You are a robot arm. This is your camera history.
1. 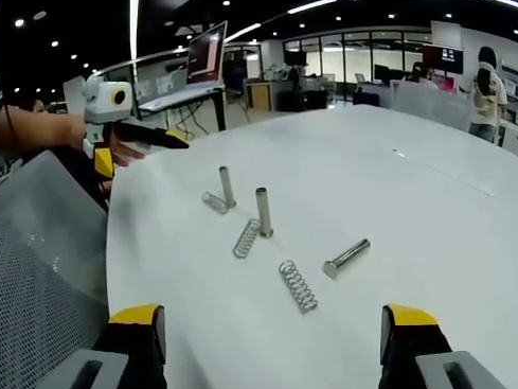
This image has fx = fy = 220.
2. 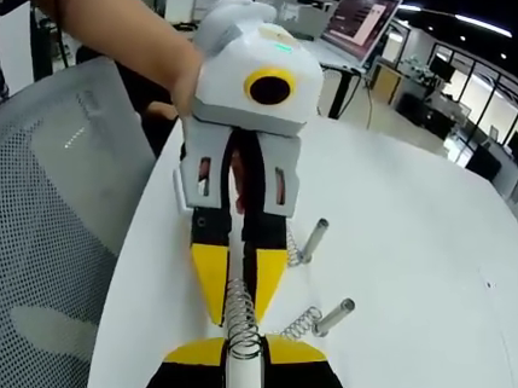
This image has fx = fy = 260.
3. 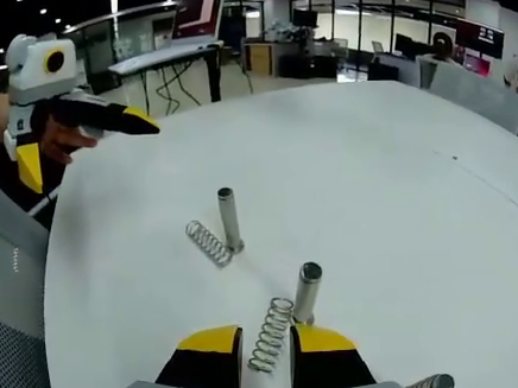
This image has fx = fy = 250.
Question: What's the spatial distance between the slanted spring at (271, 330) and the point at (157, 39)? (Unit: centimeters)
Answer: My estimate is 613.6 cm.

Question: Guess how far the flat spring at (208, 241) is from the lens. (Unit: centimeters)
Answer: Maybe 20.8 cm.

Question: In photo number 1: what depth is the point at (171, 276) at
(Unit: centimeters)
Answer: Looks like 21.1 cm.

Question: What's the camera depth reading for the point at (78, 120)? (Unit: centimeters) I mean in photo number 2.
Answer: The point at (78, 120) sits about 22.0 cm away.

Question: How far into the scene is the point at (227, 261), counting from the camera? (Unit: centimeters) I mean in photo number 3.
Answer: Close to 19.2 cm.

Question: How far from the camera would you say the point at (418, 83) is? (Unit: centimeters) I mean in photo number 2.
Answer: I'd estimate 415.9 cm.

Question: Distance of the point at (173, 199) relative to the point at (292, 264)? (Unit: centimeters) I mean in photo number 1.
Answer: ~24.5 cm

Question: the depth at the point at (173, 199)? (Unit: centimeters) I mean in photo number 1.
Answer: 36.4 cm or so.

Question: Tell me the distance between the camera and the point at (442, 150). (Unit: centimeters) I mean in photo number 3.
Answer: That's 36.0 cm.

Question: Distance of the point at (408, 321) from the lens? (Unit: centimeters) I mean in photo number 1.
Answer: 7.0 cm.

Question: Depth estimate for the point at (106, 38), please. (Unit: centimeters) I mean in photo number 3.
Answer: The camera is 407.2 cm from the point at (106, 38).

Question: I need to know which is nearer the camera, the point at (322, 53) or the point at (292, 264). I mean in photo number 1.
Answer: The point at (292, 264) is nearer the lens.

